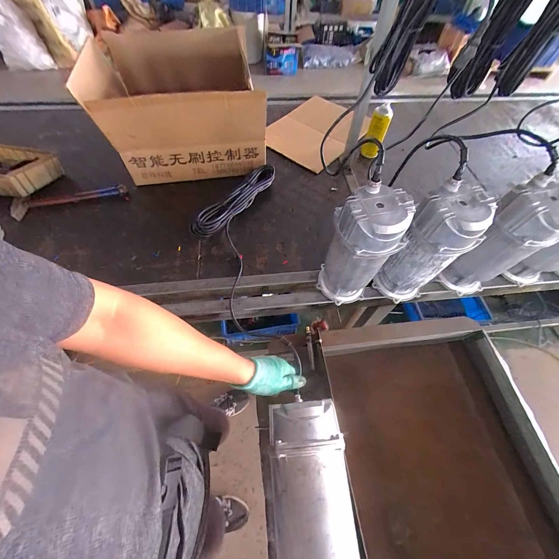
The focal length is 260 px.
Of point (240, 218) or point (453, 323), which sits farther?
point (240, 218)

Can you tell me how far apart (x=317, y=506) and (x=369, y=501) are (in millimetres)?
392

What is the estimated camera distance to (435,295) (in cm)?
73.5

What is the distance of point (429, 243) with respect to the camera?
50.1 cm

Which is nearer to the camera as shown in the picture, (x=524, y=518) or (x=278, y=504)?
(x=278, y=504)

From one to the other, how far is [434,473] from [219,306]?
26.38 inches

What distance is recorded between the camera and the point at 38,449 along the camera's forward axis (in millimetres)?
175

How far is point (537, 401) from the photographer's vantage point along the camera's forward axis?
4.826ft

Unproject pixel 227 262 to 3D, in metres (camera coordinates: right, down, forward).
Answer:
(-0.149, -0.050, 0.746)

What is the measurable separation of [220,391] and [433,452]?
90.9cm

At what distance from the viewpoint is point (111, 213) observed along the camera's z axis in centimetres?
85.0

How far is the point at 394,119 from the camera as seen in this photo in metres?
1.289

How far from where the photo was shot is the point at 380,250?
484 millimetres

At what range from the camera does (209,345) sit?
42.7cm

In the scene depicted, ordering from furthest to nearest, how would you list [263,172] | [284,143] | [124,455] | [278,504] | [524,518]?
[284,143], [263,172], [524,518], [278,504], [124,455]

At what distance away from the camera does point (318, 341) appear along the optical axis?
23.21 inches

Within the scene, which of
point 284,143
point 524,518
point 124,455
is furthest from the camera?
point 284,143

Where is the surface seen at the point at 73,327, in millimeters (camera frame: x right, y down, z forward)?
(-236, 55, 298)

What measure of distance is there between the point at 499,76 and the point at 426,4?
0.305 metres

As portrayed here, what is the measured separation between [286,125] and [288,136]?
0.057 meters

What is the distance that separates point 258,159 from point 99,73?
564mm

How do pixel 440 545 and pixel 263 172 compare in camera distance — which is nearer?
pixel 440 545

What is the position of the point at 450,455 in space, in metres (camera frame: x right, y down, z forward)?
(0.421, 0.434, 0.642)
